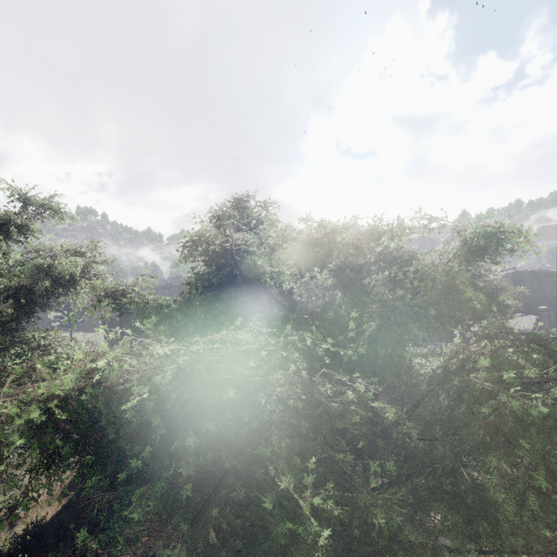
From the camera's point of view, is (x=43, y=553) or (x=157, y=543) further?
(x=43, y=553)

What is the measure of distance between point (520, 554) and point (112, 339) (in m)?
16.1

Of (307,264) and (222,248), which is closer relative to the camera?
(222,248)

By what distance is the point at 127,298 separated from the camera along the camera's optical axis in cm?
396

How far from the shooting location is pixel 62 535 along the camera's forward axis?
7.21m

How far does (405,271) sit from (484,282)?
13682mm

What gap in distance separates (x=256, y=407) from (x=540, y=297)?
38203mm

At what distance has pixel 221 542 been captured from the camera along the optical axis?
4.99 ft

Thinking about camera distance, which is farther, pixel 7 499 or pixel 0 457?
pixel 7 499

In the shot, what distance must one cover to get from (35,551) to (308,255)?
32.8 feet

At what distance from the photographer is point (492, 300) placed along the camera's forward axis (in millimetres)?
14656

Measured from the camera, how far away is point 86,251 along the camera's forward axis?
9352 mm

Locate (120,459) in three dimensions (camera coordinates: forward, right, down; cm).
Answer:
(272, -154, 177)

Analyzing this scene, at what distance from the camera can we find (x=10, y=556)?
257 inches

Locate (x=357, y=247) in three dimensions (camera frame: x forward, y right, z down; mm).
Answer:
(5133, 1452, -569)

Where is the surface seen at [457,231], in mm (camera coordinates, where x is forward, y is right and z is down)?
(3496, 2245, -585)

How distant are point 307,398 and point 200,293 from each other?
6.56ft

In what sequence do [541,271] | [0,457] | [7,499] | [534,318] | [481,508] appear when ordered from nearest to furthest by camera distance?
[481,508] → [0,457] → [7,499] → [534,318] → [541,271]

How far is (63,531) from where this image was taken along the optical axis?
286 inches

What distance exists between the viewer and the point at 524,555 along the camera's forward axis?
6.46 meters

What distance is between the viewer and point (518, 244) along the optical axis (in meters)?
2.93

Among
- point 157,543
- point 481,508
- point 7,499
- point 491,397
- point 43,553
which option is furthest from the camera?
point 7,499

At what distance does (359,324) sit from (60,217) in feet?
26.6
